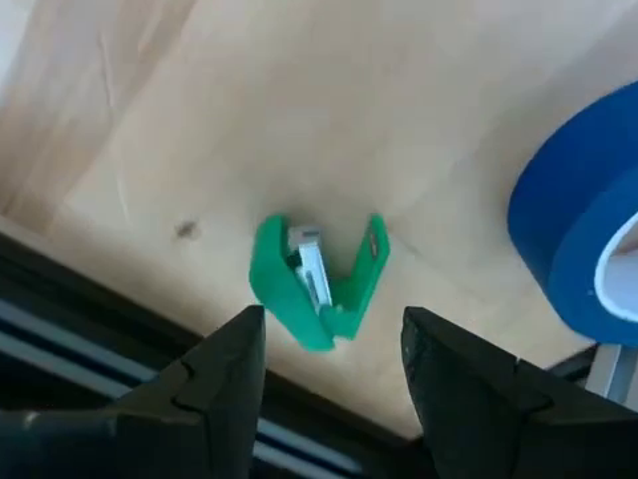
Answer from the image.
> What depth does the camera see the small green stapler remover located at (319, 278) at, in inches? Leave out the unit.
4.5
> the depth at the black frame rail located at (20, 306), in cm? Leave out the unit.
11.8
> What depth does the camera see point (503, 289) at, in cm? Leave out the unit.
13.8
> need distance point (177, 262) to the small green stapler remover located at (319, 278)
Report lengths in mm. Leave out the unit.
47
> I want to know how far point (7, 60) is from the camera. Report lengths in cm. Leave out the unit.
9.2
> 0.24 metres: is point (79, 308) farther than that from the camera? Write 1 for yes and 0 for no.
0
